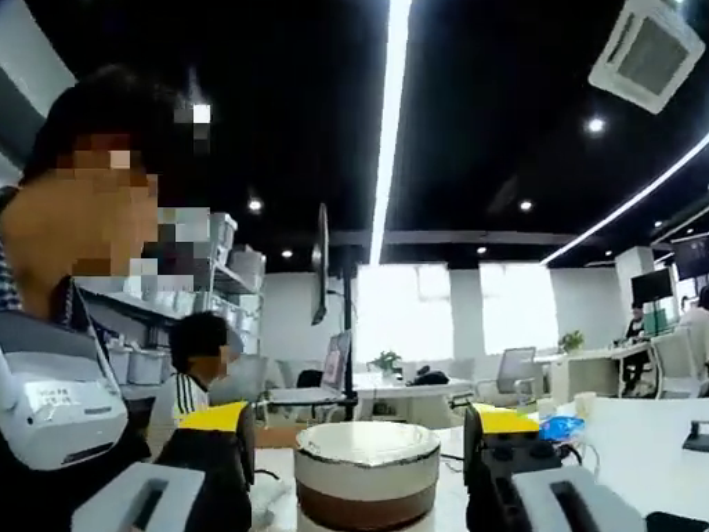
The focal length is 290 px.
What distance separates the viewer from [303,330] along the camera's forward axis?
4517mm

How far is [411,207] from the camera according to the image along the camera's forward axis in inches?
147.01

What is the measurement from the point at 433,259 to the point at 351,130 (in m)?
3.04

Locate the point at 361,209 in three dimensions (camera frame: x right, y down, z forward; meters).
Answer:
(0.091, -0.739, 3.752)

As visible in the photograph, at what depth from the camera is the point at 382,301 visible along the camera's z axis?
15.718 feet

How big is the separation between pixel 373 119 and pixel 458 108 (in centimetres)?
76.2

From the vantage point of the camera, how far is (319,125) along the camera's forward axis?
2.45m

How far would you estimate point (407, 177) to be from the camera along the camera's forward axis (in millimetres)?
3164

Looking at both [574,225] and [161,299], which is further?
[574,225]

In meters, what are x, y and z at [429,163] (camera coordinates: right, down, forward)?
(0.793, -1.097, 2.917)

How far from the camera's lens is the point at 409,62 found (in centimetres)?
178.7

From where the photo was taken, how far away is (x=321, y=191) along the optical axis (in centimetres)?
340.2

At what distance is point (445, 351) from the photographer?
4.35 m

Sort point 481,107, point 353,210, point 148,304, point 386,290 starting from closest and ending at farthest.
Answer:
point 148,304
point 481,107
point 353,210
point 386,290

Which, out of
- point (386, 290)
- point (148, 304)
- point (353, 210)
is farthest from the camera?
point (386, 290)

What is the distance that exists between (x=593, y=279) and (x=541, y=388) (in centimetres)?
267.8

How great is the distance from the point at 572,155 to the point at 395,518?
363.6 centimetres

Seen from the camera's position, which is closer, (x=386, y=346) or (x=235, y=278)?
(x=235, y=278)

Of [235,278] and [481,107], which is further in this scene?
[235,278]

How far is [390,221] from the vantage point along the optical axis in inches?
159.44

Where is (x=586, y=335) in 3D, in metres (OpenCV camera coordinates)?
(4.213, 1.190, 3.941)

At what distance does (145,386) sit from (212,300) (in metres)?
0.99

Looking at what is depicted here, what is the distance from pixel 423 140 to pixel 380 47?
1.10 m
